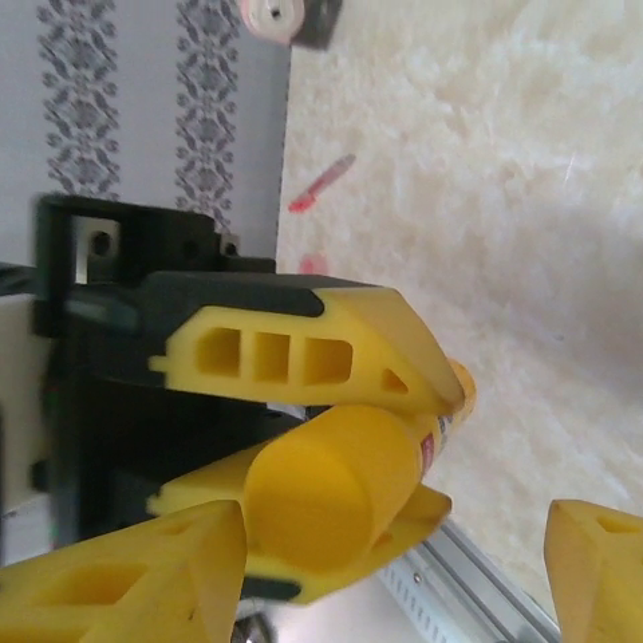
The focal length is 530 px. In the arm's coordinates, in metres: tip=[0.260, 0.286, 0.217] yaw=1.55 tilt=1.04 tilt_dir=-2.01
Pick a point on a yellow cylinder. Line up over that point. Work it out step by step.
Yellow cylinder: at (343, 469)
Going straight down, the gripper lands at: (395, 526)
Gap right in the picture ≈ -0.003 m
Gap up in the picture ≈ 0.011 m
Picture right, in the arm's axes = (cos(yaw), sin(yaw)) = (cos(1.55), sin(1.55)) = (0.021, 1.000)
Picture up, in the arm's axes = (-sin(yaw), cos(yaw)) = (-1.000, 0.021)
Move = gap right × picture right + gap up × picture up = -0.003 × (0.021, 1.000) + 0.011 × (-1.000, 0.021) = (-0.011, -0.003) m
Goal = tip + move = (0.260, 0.286) + (-0.011, -0.003) = (0.249, 0.283) m
Distance to move = √((-0.011)² + (-0.003)²) = 0.011 m
Lined up before moving (within 0.02 m)? 0.011 < 0.02, so yes
